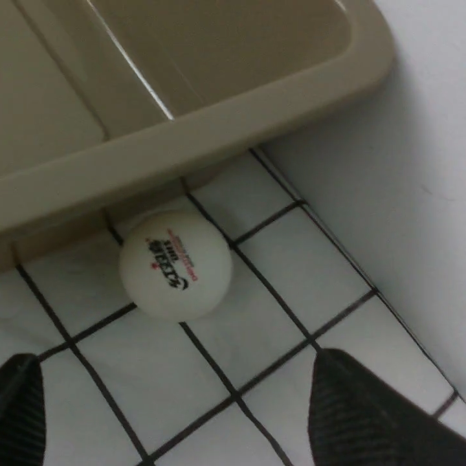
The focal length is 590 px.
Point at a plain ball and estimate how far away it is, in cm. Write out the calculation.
Position in the image: (175, 259)
Endpoints: (120, 266), (232, 266)
Apparent size = 232 - 120 = 112 px
Real size ≈ 3.9 cm
Depth = focal length × real size / apparent size = 590 × 3.9 / 112 = 20.5 cm
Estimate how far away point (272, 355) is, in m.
0.224
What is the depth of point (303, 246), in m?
0.252
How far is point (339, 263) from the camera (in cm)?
25.2
